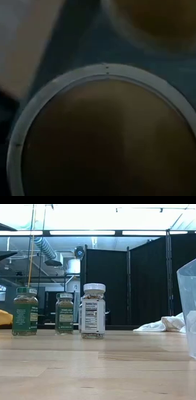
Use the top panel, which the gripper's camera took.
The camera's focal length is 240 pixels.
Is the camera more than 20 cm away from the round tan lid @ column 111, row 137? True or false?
false
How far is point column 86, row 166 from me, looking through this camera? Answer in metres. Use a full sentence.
Looking through the camera, point column 86, row 166 is about 0.074 m away.
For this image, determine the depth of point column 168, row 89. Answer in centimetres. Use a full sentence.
Point column 168, row 89 appears at a camera distance of 7.7 cm.
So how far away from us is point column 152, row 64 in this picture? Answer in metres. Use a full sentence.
Measured from the camera, point column 152, row 64 is 0.211 m away.
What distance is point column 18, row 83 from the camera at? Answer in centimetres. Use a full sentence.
From where the picture was taken, point column 18, row 83 is about 24.0 cm away.
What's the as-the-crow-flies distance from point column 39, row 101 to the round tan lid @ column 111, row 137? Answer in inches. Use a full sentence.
The distance from point column 39, row 101 to the round tan lid @ column 111, row 137 is 1.0 in.
